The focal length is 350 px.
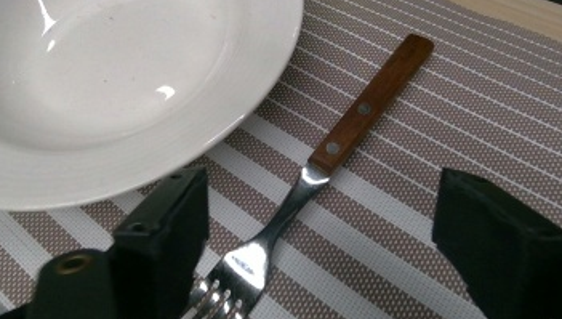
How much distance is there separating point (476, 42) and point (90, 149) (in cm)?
21.4

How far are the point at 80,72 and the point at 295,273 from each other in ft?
0.536

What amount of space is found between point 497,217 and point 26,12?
26.2 centimetres

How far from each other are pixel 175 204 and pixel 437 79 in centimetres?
16.3

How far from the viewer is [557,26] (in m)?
0.212

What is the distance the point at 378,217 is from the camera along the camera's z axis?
0.157m

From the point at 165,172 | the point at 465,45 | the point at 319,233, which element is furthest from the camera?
the point at 465,45

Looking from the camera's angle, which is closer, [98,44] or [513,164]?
[513,164]

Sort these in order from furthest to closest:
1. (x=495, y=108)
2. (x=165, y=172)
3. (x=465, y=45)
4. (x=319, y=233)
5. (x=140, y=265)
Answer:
(x=465, y=45), (x=495, y=108), (x=319, y=233), (x=165, y=172), (x=140, y=265)

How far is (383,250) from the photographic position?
0.492 feet

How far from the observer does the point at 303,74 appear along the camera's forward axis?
7.71 inches

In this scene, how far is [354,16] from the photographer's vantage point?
213mm

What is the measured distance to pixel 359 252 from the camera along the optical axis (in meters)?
0.151

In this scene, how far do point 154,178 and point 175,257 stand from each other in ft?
0.214

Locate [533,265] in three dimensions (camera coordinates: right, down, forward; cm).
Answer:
(4.9, 2.0, 6.5)

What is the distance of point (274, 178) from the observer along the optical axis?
169 millimetres

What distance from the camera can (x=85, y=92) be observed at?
0.193m

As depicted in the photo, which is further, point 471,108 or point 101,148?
point 471,108

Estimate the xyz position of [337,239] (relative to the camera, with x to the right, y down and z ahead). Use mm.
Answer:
(25, 36, 154)

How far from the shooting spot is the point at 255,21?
17.7cm

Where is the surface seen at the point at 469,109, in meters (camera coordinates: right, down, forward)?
(0.098, -0.026, 0.178)

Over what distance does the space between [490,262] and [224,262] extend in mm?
106

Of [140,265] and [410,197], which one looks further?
[410,197]
